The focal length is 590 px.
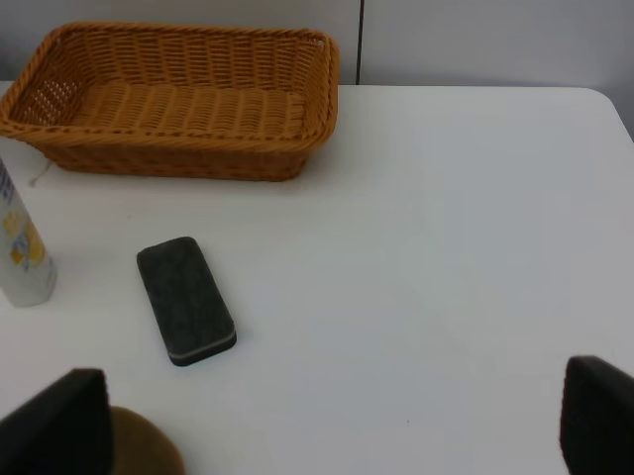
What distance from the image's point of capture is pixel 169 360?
43.5 cm

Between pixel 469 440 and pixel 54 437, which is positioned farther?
pixel 469 440

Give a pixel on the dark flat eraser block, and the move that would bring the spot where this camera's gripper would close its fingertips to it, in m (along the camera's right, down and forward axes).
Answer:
(185, 300), offset (-0.101, 0.013, 0.327)

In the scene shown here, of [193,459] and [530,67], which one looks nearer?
[193,459]

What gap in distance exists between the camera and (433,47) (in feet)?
2.197

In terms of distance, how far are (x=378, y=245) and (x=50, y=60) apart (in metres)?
0.372

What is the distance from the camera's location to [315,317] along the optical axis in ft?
1.516

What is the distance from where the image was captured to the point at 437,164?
1.946ft

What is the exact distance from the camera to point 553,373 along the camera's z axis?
42.7 centimetres

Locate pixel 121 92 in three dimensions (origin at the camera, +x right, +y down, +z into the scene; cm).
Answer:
(-21.3, -16.4, 66.3)

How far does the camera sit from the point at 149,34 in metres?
0.621

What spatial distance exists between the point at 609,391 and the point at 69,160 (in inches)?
21.07

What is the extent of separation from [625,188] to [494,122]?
14.7cm

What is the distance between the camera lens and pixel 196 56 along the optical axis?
0.638 meters

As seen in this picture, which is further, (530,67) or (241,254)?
(530,67)

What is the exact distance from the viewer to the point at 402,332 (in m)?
0.452

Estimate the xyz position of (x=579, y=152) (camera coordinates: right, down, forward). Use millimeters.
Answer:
(265, -89, 605)

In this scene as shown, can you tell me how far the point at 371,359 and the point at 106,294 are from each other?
217 mm
